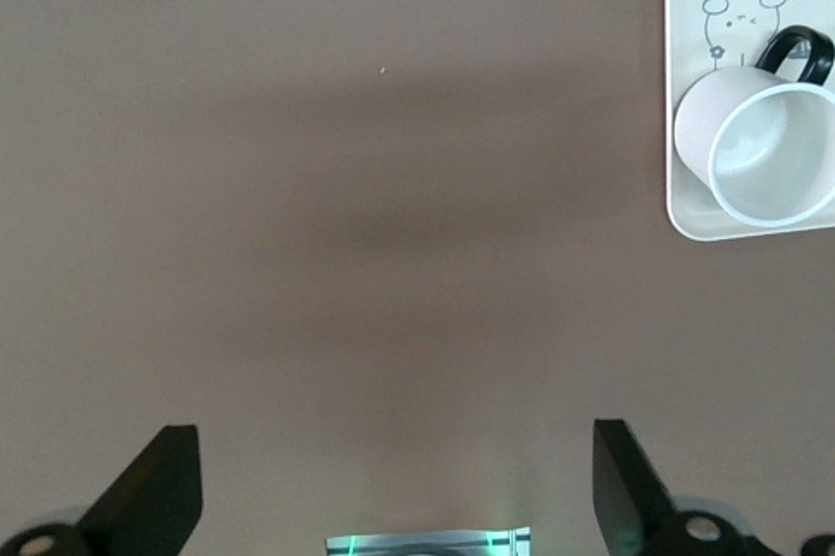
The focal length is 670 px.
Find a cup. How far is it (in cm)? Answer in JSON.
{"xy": [772, 142], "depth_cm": 50.0}
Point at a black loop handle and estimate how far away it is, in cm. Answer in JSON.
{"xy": [822, 49], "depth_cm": 40.6}
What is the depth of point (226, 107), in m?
0.485
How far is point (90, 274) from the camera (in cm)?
52.9
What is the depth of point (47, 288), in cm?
53.3
